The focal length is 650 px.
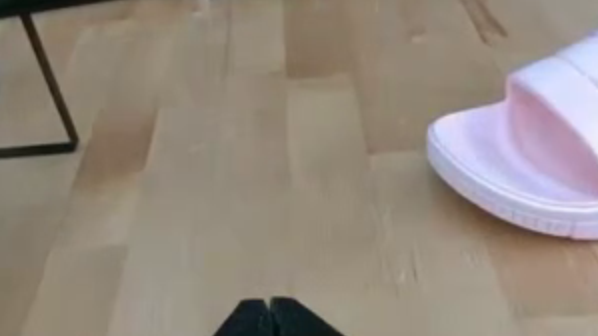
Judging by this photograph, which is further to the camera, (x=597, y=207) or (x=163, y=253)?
(x=163, y=253)

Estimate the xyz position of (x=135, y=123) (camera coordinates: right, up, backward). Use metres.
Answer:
(-0.119, 0.032, -0.461)

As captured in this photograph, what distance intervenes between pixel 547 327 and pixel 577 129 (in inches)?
3.75

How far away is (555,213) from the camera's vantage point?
319mm

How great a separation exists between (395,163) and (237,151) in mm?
100

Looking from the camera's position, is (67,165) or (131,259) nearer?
(131,259)

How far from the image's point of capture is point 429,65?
1.559 feet

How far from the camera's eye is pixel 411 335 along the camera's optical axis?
0.292 m

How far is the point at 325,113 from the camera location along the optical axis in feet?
1.449

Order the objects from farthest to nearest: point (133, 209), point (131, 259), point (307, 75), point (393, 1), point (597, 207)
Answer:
point (393, 1) → point (307, 75) → point (133, 209) → point (131, 259) → point (597, 207)

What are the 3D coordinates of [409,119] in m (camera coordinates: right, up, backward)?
(0.068, 0.030, -0.427)

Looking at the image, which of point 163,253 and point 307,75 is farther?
point 307,75

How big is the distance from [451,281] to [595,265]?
6.5 cm

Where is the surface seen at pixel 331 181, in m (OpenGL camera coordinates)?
(0.017, -0.008, -0.385)

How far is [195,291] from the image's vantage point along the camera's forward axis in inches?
12.80

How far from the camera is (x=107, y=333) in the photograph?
0.308 meters

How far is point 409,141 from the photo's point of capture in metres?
0.407

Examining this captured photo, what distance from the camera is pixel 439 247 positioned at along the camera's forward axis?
0.335 m

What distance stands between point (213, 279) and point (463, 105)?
0.664ft

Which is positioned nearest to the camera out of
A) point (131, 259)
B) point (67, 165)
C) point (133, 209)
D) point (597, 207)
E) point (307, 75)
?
point (597, 207)

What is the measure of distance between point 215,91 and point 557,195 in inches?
9.96

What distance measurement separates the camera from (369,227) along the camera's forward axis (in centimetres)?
35.0

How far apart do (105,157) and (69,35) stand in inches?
8.69
